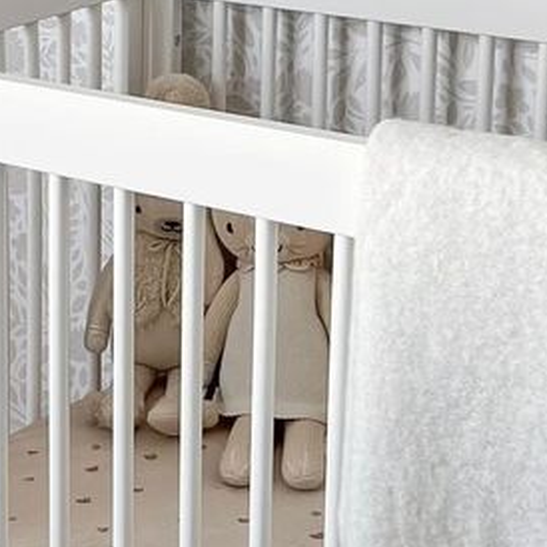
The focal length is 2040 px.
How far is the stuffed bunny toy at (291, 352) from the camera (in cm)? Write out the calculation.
Endpoints: (250, 219), (243, 489)
Real size ≈ 27.5 cm
Size in pixels = √((250 − 243)² + (489 − 219)²) = 270 px
Distance from the camera = focal length × real size / size in pixels = 2040 × 27.5 / 270 = 207.8 cm
